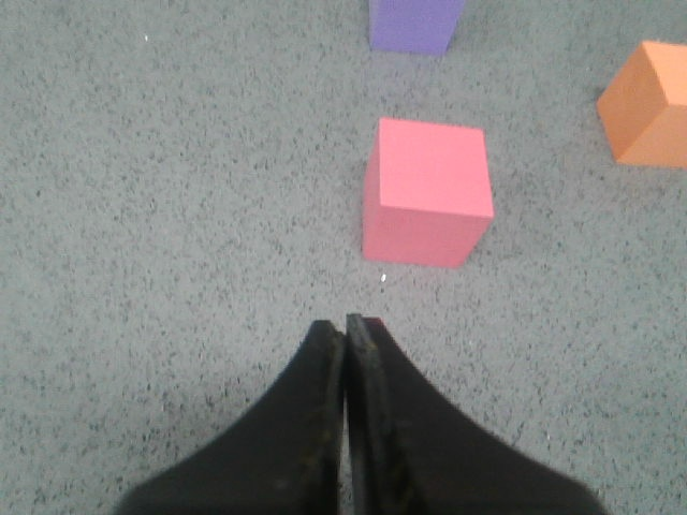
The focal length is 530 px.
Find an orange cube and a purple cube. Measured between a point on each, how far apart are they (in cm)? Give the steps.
Orange cube: at (646, 104), depth ≈ 35.2 cm
Purple cube: at (418, 24), depth ≈ 39.4 cm
Offset in the image plane ≈ 16.2 cm
Depth offset = 39.4 - 35.2 = 4.2 cm
Total distance = √(offset in the image plane² + depth offset²) = √(16.2² + 4.2²) = 16.7 cm
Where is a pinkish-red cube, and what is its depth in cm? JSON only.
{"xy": [428, 207], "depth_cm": 26.6}
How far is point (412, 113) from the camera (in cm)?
38.2
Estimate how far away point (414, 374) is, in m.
0.092
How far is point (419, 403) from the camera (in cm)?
8.1
